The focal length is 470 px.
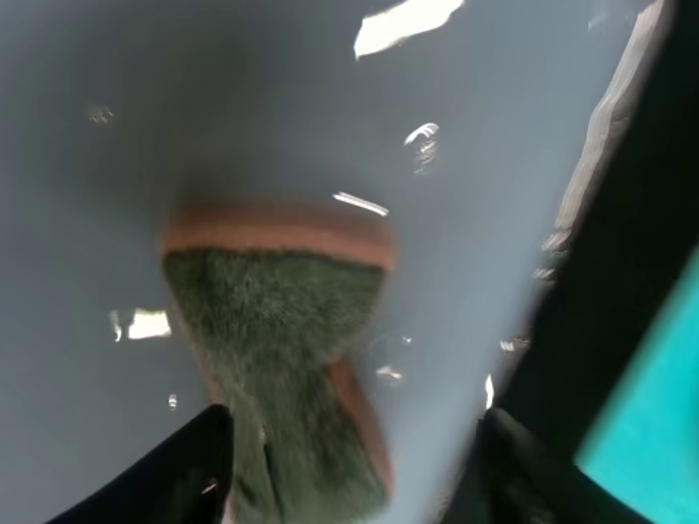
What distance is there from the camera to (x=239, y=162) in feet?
0.37

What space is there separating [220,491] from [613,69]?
127 mm

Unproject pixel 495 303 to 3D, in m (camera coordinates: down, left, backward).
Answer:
(0.012, -0.042, -0.134)

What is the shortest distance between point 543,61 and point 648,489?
0.17m

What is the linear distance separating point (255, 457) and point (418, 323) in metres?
0.06

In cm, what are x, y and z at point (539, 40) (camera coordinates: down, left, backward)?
(-5.1, -4.4, -10.8)

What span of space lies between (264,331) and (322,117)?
0.05m

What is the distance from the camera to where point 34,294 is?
122mm

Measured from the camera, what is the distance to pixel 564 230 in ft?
0.42

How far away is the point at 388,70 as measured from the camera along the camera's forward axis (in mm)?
108

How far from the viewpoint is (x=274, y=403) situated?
0.12m

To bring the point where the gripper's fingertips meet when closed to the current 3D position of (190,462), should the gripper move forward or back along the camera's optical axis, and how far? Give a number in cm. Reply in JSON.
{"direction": "back", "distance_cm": 2.4}

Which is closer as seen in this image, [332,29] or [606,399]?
[332,29]

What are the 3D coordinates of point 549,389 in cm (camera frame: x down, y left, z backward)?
(4.0, -6.4, -14.9)

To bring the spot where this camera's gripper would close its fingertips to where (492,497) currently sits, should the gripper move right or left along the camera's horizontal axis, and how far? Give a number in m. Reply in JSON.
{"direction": "right", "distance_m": 0.026}

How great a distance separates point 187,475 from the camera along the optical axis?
70 mm

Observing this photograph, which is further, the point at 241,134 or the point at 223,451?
the point at 241,134

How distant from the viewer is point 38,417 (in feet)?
0.45

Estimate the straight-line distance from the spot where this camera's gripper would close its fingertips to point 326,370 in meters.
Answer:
0.03

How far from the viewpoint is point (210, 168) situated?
0.369ft

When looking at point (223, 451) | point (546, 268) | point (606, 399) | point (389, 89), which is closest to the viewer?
point (223, 451)

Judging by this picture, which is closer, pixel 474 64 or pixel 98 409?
pixel 474 64

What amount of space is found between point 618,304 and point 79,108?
152mm

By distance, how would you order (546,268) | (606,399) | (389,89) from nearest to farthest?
1. (389,89)
2. (546,268)
3. (606,399)

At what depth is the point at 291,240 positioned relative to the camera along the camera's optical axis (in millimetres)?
116

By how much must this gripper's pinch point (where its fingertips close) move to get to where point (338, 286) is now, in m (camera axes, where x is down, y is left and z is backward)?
(-0.028, 0.003, -0.019)

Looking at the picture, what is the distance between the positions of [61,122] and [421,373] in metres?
0.11
